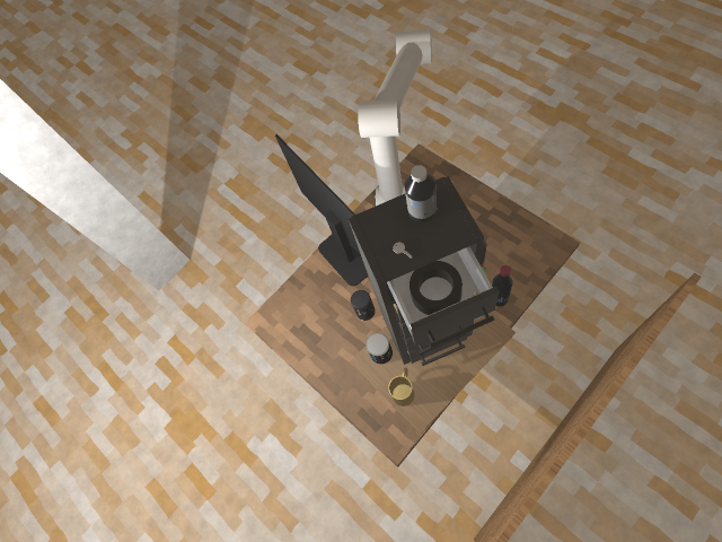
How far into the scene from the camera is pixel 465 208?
1117 mm

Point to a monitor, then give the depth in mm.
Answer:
(335, 217), 1634 mm

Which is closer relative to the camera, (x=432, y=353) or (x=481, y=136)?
(x=432, y=353)

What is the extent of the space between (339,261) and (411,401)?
1.835 feet

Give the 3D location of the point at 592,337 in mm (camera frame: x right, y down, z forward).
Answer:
(999, 284, 2245)

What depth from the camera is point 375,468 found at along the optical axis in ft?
7.100

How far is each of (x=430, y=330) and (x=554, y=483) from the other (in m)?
1.326

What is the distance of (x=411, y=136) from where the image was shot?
9.299 ft

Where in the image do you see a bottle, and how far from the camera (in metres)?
(503,285), 1.578 metres

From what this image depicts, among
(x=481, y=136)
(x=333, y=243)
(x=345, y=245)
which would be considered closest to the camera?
(x=345, y=245)

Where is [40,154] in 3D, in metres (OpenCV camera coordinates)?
(-1.109, -0.404, 1.801)

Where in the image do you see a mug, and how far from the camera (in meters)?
[402,390], 1.654 meters

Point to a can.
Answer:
(362, 305)

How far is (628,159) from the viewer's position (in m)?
2.569

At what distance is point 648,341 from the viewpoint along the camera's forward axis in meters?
1.440

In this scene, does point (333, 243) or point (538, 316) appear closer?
point (333, 243)

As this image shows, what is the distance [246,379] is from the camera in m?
2.409

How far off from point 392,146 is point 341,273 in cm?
54.1

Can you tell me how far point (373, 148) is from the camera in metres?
1.497

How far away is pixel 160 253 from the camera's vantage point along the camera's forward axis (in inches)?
99.62

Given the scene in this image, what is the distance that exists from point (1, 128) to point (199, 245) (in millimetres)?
1179
